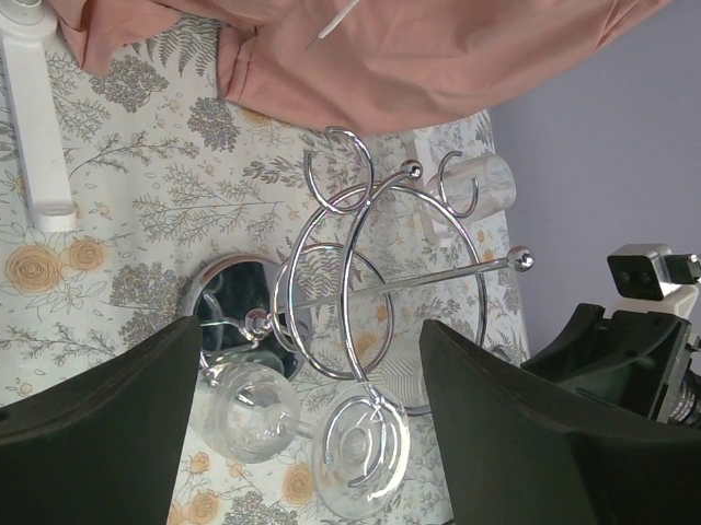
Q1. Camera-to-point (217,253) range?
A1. Estimated at 46.9 cm.

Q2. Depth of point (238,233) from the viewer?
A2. I'd estimate 49.0 cm.

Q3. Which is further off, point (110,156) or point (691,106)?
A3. Point (691,106).

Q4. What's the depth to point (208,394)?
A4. Somewhere near 43.5 cm.

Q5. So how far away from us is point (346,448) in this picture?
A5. It's roughly 24.1 cm from the lens.

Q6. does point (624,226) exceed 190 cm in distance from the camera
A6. no

